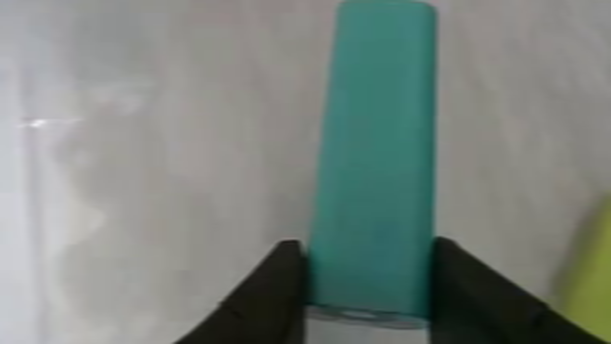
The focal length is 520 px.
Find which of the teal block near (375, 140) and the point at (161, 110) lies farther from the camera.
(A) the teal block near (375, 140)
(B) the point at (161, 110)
B
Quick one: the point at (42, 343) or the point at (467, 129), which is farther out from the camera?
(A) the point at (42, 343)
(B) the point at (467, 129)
B
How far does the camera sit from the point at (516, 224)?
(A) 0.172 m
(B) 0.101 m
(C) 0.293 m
A
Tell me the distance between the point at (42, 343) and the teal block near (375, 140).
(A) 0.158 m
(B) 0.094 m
B
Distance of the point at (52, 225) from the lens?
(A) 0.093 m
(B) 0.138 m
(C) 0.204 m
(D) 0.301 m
B
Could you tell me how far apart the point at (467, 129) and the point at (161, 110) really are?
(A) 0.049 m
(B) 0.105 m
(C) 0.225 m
B
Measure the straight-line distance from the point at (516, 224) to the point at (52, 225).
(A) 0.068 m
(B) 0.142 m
B
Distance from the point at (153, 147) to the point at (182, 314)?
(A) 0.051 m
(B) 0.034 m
A
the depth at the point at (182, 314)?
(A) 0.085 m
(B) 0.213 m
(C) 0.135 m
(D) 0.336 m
C
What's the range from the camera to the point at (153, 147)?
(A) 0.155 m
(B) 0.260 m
A
